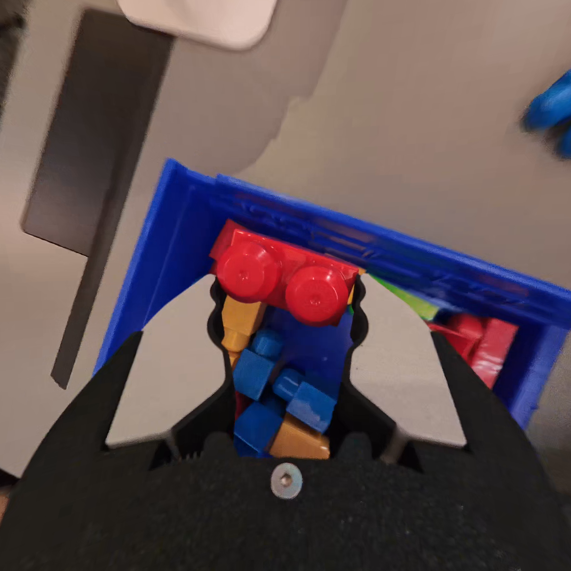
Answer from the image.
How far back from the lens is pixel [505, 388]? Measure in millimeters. roughly 196 mm
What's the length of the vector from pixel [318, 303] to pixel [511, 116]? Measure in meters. roughly 0.271 m
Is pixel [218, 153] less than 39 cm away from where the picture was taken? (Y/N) Y
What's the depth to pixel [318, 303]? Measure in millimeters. roughly 111 mm
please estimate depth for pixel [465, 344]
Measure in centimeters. roughly 19.8 cm
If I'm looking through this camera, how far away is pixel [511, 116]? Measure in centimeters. roughly 23.5 cm
